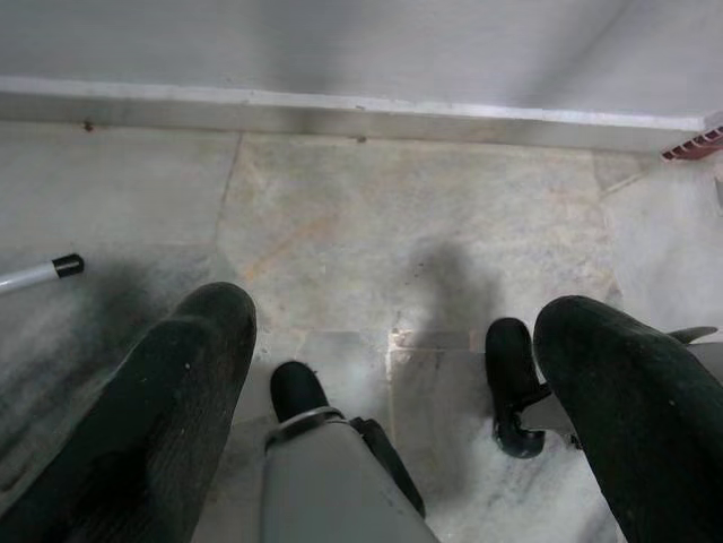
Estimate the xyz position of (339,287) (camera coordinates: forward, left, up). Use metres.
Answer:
(0.664, 0.036, -0.024)

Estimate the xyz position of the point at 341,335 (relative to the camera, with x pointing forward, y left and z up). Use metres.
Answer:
(0.654, 0.033, -0.091)

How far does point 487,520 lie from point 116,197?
0.692 meters

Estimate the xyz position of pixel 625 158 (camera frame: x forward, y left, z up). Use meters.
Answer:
(0.745, -0.426, 0.183)

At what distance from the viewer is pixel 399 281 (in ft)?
2.216

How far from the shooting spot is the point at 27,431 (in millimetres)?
594

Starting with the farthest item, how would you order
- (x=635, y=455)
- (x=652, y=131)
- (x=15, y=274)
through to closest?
1. (x=652, y=131)
2. (x=15, y=274)
3. (x=635, y=455)

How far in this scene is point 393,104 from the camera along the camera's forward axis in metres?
0.616

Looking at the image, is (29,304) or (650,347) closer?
(650,347)

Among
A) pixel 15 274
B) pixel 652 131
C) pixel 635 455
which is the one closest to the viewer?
pixel 635 455

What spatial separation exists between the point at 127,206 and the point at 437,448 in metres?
0.557

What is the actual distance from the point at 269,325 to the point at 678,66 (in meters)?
0.607

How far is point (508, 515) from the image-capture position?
0.642 m

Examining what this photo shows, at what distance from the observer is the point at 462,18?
0.460 meters

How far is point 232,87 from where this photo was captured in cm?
58.2

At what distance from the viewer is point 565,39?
1.608 ft

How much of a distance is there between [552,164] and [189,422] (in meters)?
0.761

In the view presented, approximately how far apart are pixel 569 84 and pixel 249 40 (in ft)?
1.291

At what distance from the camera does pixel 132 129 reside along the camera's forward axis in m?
0.658

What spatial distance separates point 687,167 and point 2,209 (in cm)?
104.7

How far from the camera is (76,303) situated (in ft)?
2.048
